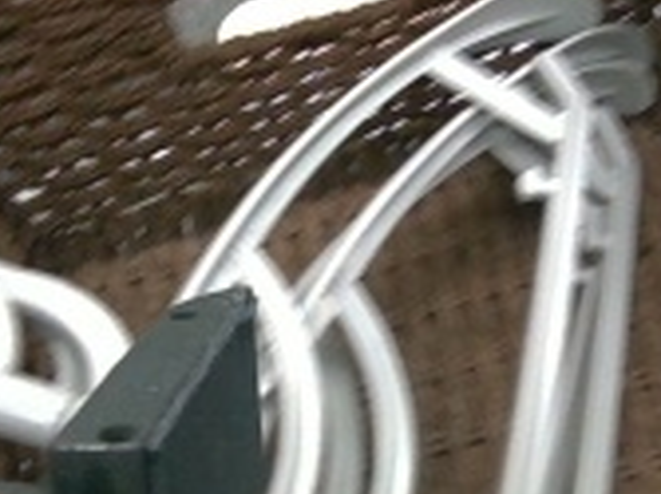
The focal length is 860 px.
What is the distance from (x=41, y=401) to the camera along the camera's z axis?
0.619 feet

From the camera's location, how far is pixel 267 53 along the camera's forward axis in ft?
0.975

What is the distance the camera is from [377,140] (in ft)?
1.086

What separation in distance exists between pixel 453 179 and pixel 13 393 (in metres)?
0.185

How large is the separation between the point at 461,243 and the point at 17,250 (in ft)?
0.513

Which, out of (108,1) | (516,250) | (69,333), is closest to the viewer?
(69,333)

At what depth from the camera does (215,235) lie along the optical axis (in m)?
0.328

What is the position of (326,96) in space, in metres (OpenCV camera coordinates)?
(-0.001, -0.054, 0.315)

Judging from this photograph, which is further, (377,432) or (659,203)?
(659,203)

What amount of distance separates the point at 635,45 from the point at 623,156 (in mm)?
42

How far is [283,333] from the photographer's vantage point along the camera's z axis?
0.211 metres

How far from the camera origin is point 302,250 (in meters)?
0.315

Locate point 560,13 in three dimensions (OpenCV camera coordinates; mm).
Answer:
(81, -82, 299)

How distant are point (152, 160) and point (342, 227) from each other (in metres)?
0.072

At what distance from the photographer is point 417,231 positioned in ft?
1.025

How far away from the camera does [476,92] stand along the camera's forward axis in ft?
0.894

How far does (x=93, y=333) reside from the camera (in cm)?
20.2

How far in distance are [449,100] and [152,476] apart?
0.885ft

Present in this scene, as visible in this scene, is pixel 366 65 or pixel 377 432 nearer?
pixel 377 432

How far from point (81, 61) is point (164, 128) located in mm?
37

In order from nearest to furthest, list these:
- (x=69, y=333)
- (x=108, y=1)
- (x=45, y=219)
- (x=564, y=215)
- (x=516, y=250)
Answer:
(x=69, y=333) < (x=564, y=215) < (x=108, y=1) < (x=516, y=250) < (x=45, y=219)

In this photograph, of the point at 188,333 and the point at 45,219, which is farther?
the point at 45,219

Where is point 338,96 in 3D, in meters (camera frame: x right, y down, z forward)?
(0.004, -0.054, 0.315)
